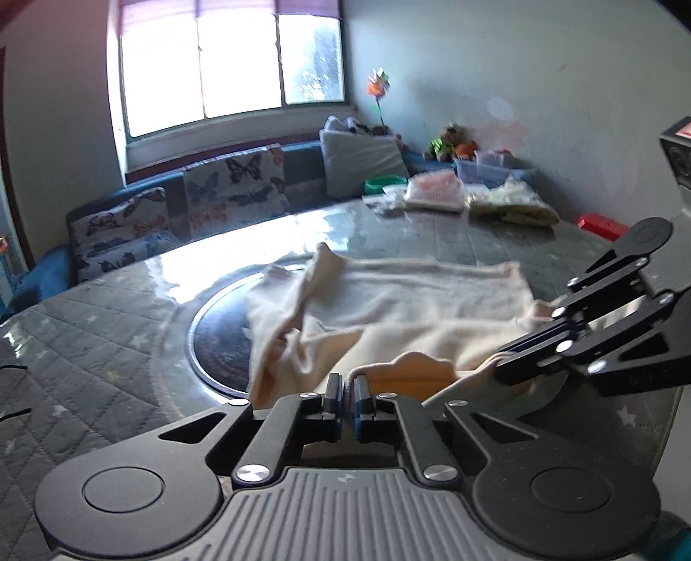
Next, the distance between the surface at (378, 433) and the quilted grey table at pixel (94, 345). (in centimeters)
37.8 cm
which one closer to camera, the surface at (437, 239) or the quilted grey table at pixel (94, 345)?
The quilted grey table at pixel (94, 345)
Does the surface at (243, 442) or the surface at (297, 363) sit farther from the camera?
The surface at (297, 363)
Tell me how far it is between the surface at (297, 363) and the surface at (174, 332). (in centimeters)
18.1 cm
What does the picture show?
A black robot gripper faces a cream cloth lying on a grey covered table, with a second gripper at the right and a blue sofa with cushions under a bright window behind.
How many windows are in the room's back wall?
One, with several panes.
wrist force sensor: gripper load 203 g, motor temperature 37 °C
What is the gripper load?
203 g
